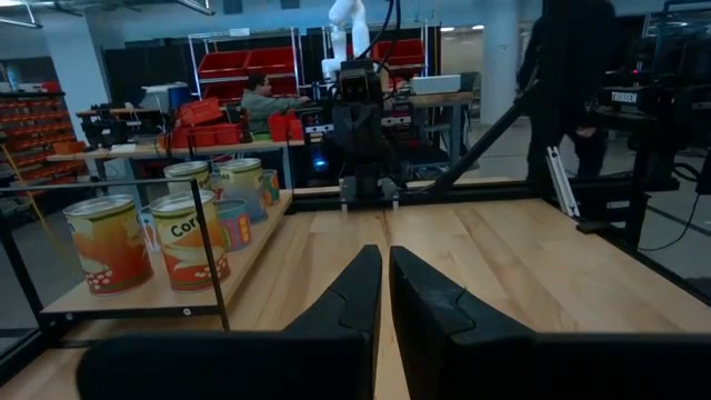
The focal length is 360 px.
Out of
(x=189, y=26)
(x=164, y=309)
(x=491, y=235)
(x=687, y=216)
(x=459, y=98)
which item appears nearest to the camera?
(x=164, y=309)

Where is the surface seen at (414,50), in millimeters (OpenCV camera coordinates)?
(783, -2097, 4918)

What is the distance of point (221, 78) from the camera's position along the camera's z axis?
4.77m

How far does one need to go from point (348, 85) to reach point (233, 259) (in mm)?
323

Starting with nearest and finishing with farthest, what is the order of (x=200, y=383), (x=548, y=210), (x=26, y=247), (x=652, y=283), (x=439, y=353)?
(x=200, y=383) → (x=439, y=353) → (x=652, y=283) → (x=548, y=210) → (x=26, y=247)

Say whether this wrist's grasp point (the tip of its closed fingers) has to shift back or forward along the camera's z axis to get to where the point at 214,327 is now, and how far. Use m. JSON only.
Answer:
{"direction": "forward", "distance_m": 0.288}

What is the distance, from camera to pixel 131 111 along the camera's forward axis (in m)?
2.71

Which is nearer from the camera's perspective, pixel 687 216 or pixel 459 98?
pixel 459 98

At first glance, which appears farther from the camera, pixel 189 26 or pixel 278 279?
pixel 189 26

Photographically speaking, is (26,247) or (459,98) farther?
(26,247)

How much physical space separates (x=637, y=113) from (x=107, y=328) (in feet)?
3.17

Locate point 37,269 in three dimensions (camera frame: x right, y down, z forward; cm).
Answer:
(-238.9, 49.2, 265.2)

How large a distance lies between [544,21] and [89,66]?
5.55m

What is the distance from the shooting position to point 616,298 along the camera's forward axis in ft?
1.36

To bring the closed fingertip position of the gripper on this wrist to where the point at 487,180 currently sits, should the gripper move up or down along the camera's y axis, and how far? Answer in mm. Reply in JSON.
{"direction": "up", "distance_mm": 75}

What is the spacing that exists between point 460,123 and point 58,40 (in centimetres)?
498.3

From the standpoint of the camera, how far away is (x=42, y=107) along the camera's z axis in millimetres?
3871

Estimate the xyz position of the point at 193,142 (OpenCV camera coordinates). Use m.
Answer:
(-1.155, -0.427, 2.524)

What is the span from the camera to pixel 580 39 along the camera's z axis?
0.67 m

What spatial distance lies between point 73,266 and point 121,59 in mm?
3188

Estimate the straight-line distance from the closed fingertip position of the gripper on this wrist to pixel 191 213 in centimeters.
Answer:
32.4

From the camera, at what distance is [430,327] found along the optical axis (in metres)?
0.07

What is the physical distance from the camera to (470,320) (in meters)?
0.06

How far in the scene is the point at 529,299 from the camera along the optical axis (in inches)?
16.75

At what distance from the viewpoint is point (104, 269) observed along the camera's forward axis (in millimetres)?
400

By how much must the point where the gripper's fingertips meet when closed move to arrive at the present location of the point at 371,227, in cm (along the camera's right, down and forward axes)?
(1.6, 2.5, 56.3)

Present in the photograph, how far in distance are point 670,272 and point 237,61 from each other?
16.830 ft
